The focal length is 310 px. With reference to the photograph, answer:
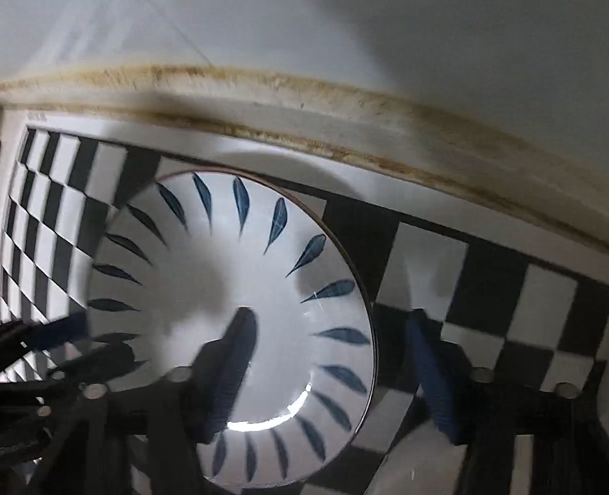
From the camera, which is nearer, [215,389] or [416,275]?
[215,389]

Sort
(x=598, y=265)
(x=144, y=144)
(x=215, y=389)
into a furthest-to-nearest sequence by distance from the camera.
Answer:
1. (x=144, y=144)
2. (x=598, y=265)
3. (x=215, y=389)

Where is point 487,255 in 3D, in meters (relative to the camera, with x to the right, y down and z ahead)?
(0.122, 0.006, 0.181)

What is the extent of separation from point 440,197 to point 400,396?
14.0 cm

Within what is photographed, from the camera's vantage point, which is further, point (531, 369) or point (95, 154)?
point (95, 154)

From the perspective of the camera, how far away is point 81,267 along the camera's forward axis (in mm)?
255

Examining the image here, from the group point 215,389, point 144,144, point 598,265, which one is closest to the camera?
point 215,389

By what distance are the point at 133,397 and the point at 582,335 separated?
0.280 m

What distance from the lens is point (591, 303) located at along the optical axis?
0.526 ft

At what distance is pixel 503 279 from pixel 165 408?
0.206m

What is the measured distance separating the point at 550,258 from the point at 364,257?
0.139 metres

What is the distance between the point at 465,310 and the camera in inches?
7.25

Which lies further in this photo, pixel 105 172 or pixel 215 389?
pixel 105 172

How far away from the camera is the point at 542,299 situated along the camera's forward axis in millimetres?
172

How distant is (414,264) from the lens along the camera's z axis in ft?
0.629

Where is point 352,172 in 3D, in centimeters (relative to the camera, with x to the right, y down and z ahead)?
(3.1, -5.0, 19.9)

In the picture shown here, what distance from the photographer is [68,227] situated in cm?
26.0

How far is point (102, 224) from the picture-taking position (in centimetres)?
24.6

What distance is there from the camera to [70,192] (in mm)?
259

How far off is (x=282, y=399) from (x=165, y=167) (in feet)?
0.649

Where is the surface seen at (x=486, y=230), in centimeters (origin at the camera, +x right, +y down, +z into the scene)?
(12.1, -1.0, 18.1)

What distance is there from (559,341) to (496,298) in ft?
0.240

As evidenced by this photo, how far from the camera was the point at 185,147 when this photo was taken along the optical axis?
22.4cm
